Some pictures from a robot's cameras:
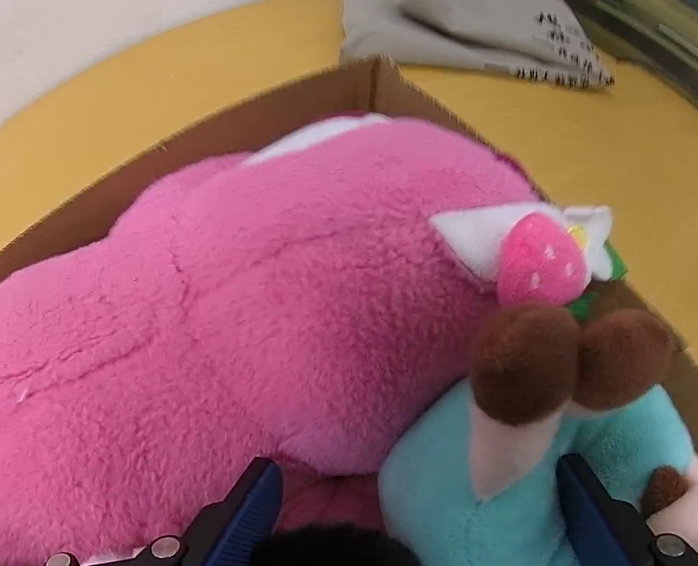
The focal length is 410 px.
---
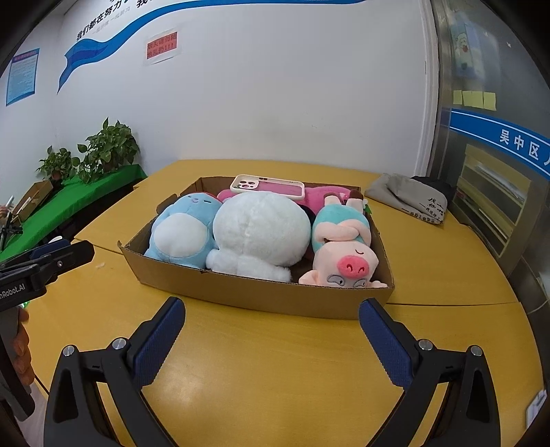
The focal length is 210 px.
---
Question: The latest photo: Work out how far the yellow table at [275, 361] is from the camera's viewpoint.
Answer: 9.8 inches

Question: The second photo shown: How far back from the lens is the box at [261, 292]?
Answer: 11.3 inches

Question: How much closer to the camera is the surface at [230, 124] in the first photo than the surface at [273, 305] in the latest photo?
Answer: 4.2 inches

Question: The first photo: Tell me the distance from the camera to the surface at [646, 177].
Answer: 11.7 inches

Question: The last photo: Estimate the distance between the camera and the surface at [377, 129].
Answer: 31.9 inches

